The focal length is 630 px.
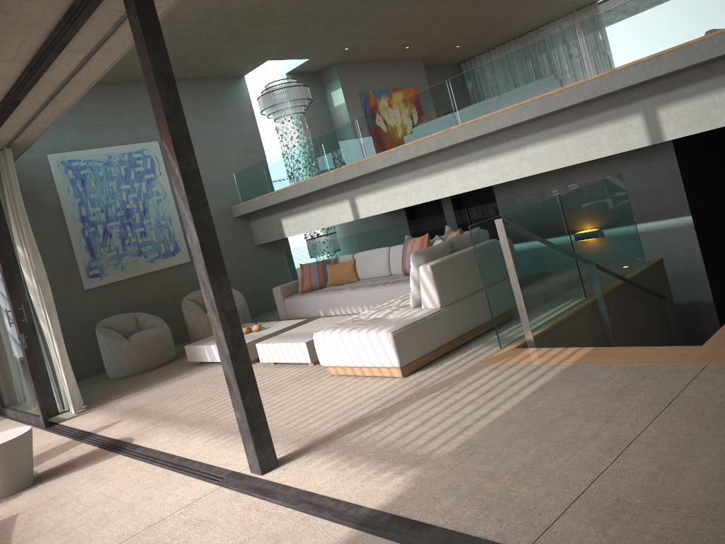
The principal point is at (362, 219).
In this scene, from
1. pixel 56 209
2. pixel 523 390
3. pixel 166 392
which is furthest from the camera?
pixel 56 209

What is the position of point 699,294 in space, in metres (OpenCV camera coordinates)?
(4.03, 0.89, 7.48)

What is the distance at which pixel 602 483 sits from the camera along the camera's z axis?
2.50 metres

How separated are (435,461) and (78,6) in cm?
328

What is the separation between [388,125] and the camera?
817 cm

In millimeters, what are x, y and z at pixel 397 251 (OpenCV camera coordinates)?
(450, 415, 8032)

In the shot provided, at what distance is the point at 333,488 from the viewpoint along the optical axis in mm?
3123

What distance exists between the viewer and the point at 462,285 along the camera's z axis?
5.27 metres

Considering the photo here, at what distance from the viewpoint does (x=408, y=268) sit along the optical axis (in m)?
7.35

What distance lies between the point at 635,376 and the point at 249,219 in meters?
8.49

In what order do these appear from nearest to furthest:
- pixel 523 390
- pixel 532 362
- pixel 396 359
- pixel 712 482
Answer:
1. pixel 712 482
2. pixel 523 390
3. pixel 532 362
4. pixel 396 359

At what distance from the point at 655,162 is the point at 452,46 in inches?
282

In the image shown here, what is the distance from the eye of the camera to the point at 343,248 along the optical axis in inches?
404

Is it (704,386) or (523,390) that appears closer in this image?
(704,386)

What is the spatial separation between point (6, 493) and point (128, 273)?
538 centimetres

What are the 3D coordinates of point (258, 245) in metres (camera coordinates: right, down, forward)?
(-1.88, 0.47, 11.24)

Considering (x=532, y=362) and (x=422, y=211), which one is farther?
(x=422, y=211)

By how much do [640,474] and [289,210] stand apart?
26.9 feet

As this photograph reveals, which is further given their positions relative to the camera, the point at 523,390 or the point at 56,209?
the point at 56,209

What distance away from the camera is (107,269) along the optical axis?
9.43 m

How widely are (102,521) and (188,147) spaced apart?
85.6 inches

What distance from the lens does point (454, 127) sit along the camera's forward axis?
7156 millimetres

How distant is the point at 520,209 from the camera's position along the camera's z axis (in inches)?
209
